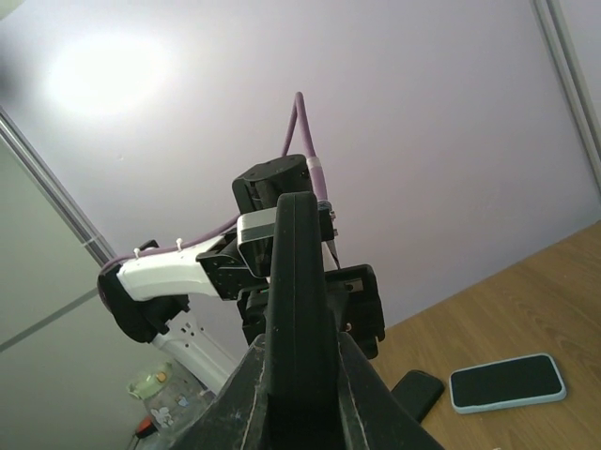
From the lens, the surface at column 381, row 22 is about 0.688 meters away.
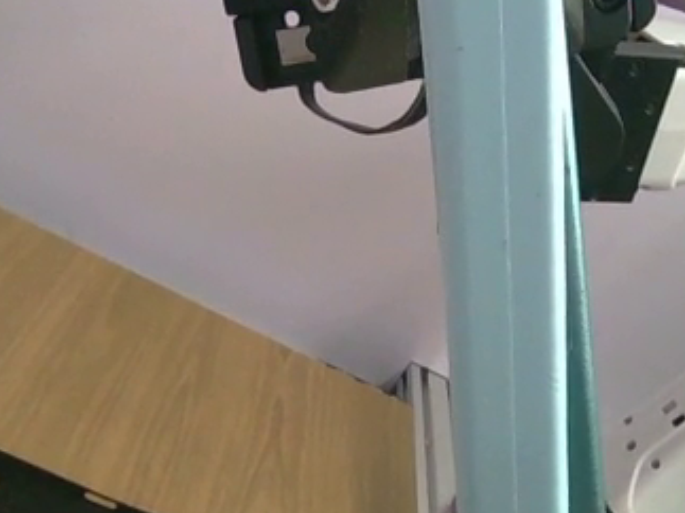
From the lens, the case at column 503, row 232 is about 0.084 meters away.
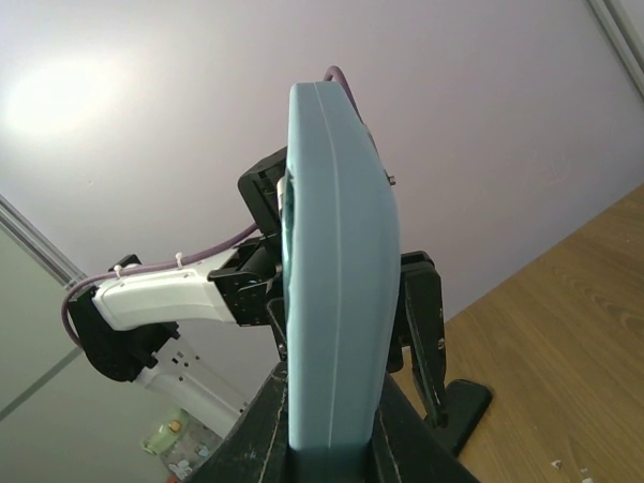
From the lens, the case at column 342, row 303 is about 0.055 meters away.
